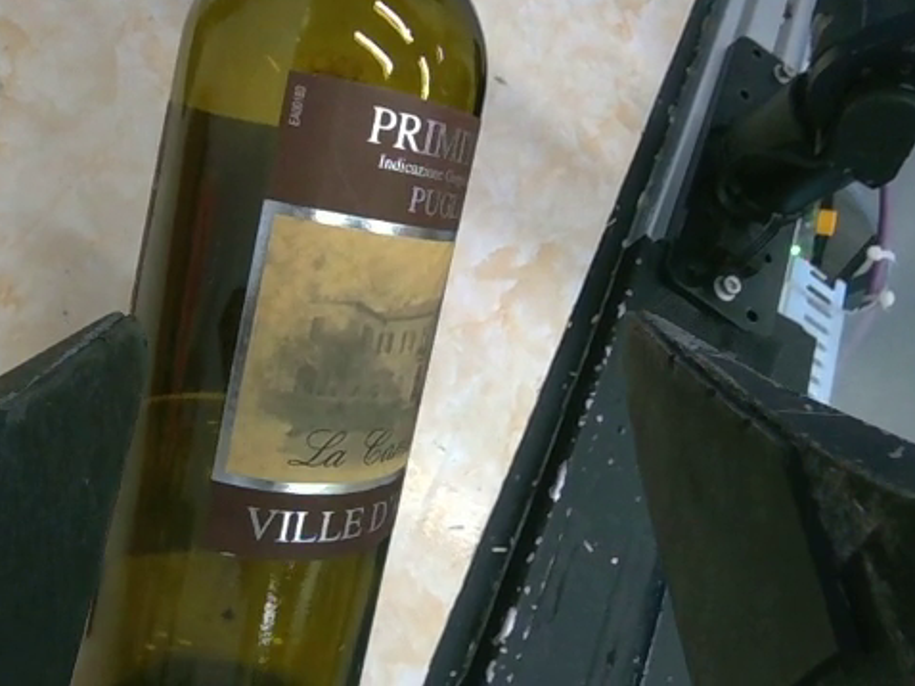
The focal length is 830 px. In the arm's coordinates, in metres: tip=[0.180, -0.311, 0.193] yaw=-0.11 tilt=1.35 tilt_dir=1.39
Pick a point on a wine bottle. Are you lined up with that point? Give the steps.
Wine bottle: pixel (328, 73)
Where the gripper would land if it went straight down: (335, 378)
Gap right in the picture ≈ -0.012 m
Gap up in the picture ≈ 0.055 m
Picture right, in the arm's axes = (cos(yaw), sin(yaw)) = (cos(-0.11), sin(-0.11)) = (0.994, -0.110)
Picture up, in the arm's axes = (-sin(yaw), cos(yaw)) = (0.110, 0.994)
Move = gap right × picture right + gap up × picture up = -0.012 × (0.994, -0.110) + 0.055 × (0.110, 0.994) = (-0.006, 0.056) m
New position = tip + move = (0.180, -0.311) + (-0.006, 0.056) = (0.174, -0.255) m
Distance to move = √((-0.006)² + 0.056²) = 0.056 m
Lined up (within 0.02 m)? 0.056 ≥ 0.02, so no
